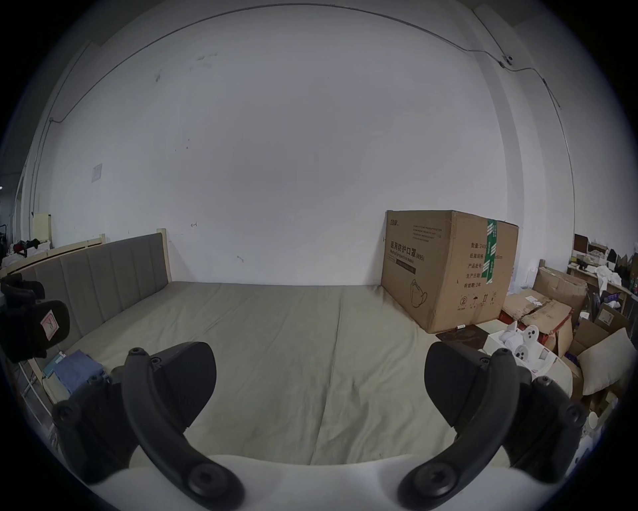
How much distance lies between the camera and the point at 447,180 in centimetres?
109.5

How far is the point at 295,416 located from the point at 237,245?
1.00m

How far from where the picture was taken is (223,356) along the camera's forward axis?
49.6cm

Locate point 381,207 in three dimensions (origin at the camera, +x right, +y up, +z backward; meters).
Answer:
(0.393, 0.303, -1.125)

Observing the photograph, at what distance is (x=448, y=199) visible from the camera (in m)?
1.13

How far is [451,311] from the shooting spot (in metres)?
0.63

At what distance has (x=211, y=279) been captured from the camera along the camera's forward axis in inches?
44.68

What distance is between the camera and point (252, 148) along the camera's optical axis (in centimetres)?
98.7

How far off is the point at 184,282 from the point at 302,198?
98.2 cm

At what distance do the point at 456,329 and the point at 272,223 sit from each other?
1117 mm

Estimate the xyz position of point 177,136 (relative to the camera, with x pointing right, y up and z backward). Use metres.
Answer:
(-0.987, 0.832, -0.901)

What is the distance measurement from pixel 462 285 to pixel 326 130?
1098 mm

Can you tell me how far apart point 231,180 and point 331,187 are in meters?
0.61

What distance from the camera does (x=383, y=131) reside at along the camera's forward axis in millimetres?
1005

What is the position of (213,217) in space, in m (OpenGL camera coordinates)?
(-0.664, 0.244, -1.056)

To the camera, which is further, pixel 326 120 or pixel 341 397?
pixel 326 120

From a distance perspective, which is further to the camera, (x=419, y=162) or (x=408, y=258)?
(x=419, y=162)

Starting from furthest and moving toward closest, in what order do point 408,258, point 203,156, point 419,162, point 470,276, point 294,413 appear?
1. point 419,162
2. point 203,156
3. point 408,258
4. point 470,276
5. point 294,413

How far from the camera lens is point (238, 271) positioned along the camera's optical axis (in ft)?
3.75

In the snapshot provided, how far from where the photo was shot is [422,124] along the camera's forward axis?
0.99 meters

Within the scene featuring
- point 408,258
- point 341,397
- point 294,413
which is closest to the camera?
point 294,413

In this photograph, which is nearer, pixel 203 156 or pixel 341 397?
pixel 341 397

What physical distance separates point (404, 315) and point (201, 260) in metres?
1.25
